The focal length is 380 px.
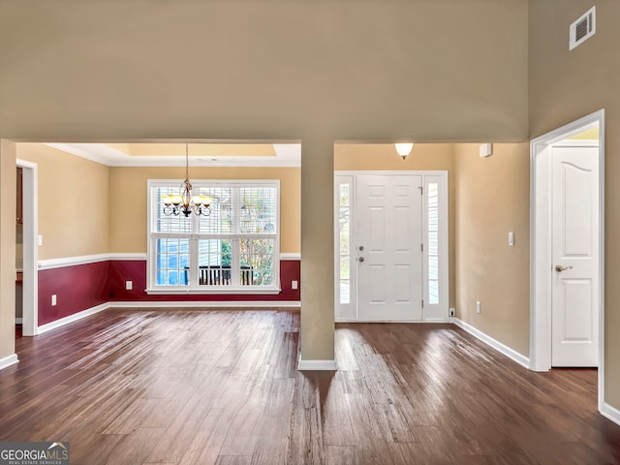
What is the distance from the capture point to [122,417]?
2.63 meters

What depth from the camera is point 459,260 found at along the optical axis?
5.28 meters

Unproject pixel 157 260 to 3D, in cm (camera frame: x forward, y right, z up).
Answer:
(660, -263, -48)

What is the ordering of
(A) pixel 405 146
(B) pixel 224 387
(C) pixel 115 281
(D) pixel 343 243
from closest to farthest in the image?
1. (B) pixel 224 387
2. (A) pixel 405 146
3. (D) pixel 343 243
4. (C) pixel 115 281

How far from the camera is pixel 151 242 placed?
21.6 feet

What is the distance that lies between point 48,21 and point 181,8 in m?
1.25

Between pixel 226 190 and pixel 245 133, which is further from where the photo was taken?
pixel 226 190

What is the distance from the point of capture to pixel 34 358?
389cm

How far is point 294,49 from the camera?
3.60m

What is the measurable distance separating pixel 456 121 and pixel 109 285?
19.5 feet

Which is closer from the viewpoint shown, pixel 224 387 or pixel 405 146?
pixel 224 387

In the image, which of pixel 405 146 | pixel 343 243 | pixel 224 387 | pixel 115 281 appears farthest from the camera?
pixel 115 281

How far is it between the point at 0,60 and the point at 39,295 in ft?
9.25

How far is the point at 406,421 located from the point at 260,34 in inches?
137

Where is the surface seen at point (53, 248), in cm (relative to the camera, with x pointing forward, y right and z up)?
(520, -348, -22)

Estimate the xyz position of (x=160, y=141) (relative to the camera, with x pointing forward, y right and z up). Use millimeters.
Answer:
(3713, -1452, 878)

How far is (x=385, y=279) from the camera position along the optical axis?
5.43 metres

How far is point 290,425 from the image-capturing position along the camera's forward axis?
252 centimetres

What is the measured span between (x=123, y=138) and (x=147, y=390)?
7.48 ft

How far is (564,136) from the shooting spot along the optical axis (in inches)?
125

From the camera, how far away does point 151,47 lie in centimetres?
359

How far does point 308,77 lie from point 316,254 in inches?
66.0

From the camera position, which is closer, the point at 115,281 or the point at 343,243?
the point at 343,243
